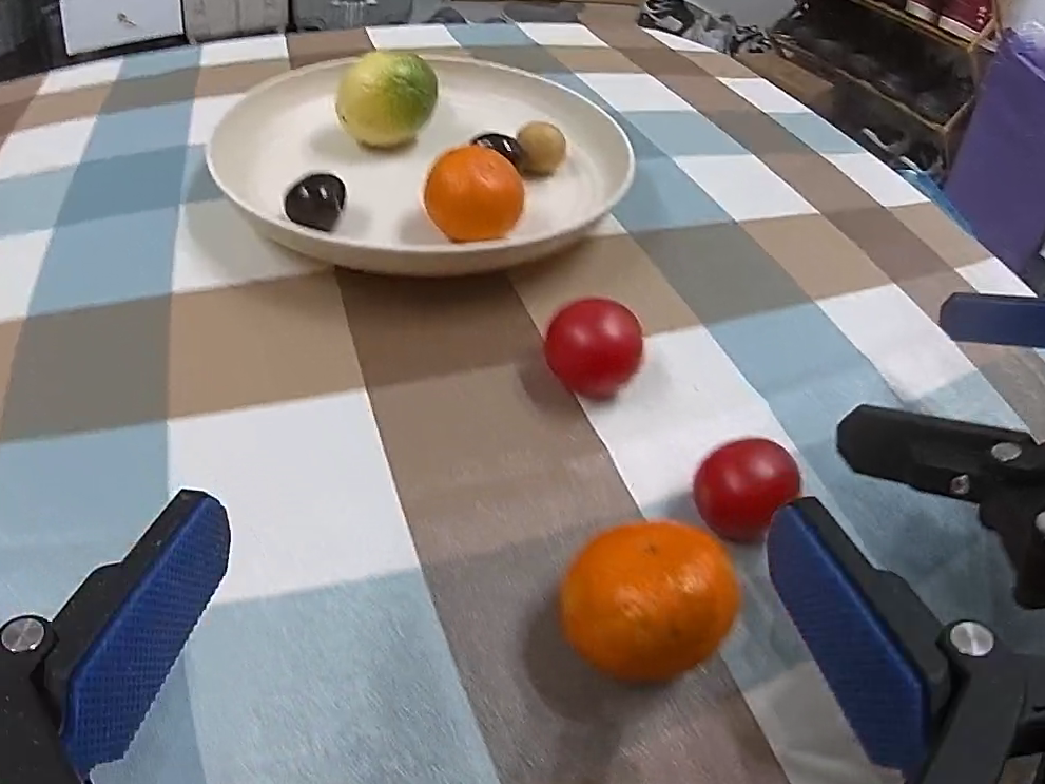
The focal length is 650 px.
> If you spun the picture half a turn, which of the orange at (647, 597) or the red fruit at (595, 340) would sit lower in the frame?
The red fruit.
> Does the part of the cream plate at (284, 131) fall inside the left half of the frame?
Yes.
